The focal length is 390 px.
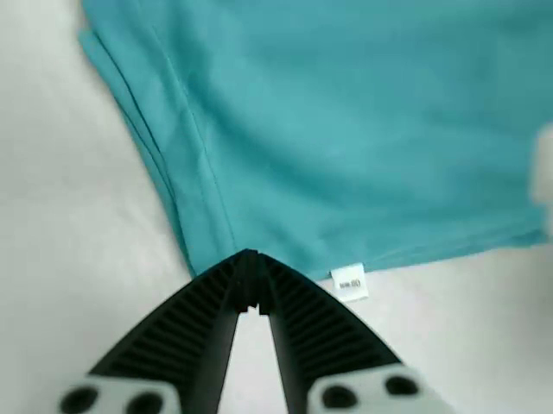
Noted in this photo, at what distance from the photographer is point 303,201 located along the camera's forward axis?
6.90 inches

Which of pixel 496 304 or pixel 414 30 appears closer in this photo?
pixel 414 30

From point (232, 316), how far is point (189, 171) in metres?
0.080

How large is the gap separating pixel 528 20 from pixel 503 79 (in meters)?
0.023

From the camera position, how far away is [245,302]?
11.6 cm

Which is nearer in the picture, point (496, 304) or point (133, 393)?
point (133, 393)

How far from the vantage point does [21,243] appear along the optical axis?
188mm

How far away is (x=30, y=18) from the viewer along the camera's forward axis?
0.156m

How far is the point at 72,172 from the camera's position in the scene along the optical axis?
0.576ft

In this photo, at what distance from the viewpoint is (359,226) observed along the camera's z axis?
0.177 meters

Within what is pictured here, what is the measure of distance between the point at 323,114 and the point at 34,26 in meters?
0.122

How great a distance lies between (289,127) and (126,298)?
0.118 m

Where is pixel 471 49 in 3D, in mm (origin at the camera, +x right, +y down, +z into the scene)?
(76, -62, 153)

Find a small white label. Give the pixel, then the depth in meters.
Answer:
[348,284], 0.181 meters

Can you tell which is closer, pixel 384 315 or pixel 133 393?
pixel 133 393

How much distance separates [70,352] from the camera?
208 mm

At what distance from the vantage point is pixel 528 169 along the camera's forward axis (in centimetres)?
16.6

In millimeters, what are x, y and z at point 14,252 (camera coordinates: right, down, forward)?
(-127, 22, 190)
